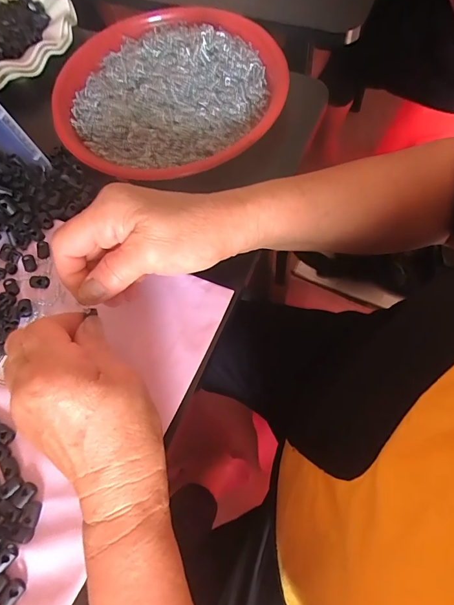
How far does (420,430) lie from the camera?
0.635ft

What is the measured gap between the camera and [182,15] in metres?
0.417

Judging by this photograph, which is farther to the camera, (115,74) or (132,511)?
(115,74)

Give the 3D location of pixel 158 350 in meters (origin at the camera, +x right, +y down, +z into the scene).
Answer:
(-0.054, 0.037, 0.292)

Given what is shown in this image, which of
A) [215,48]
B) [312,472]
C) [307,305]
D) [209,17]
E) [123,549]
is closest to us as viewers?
[123,549]

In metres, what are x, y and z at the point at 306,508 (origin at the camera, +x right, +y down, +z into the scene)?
(0.058, 0.150, 0.273)

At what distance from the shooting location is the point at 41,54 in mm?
411

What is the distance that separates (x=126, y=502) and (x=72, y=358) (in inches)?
3.20

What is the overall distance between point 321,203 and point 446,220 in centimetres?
12.4

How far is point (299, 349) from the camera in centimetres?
47.6

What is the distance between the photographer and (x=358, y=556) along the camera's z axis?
0.617ft

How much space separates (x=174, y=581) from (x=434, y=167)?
0.331 meters

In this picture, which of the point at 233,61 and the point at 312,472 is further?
the point at 233,61

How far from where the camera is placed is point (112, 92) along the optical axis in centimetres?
38.2

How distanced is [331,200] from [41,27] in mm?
418

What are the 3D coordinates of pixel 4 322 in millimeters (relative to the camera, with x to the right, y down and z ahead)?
(-187, 17, 314)

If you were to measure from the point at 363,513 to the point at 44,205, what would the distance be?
355 mm

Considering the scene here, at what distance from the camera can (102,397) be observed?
199 millimetres

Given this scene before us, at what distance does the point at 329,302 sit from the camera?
2.035ft

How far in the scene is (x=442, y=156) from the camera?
300 mm

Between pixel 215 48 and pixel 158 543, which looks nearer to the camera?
pixel 158 543

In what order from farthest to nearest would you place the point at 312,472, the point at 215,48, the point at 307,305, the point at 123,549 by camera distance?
the point at 307,305, the point at 215,48, the point at 312,472, the point at 123,549

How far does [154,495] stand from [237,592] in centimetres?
30.6
